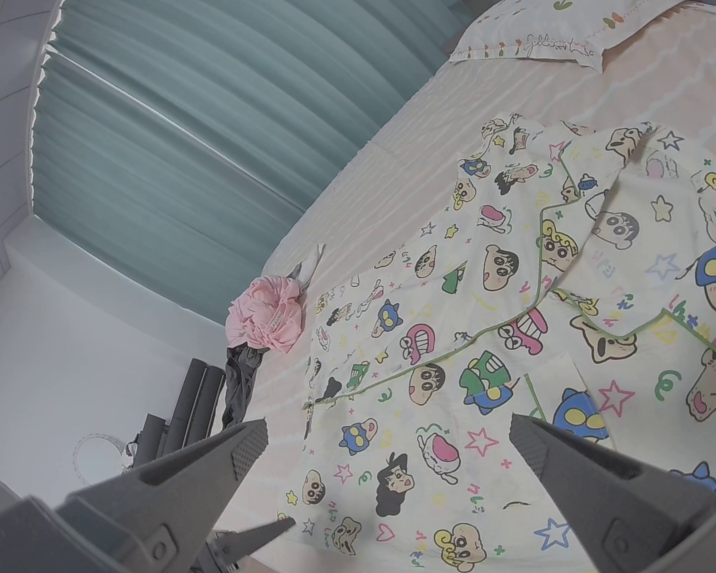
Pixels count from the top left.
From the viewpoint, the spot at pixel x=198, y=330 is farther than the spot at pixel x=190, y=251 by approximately fifty-three centimetres.
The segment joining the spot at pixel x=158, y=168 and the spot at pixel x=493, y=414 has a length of two hundred fifteen centimetres.
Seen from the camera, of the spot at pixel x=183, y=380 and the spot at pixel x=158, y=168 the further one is the spot at pixel x=183, y=380.
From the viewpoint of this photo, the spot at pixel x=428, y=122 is sixty-four centimetres away.
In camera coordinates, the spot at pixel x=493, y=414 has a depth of eighteen centimetres.
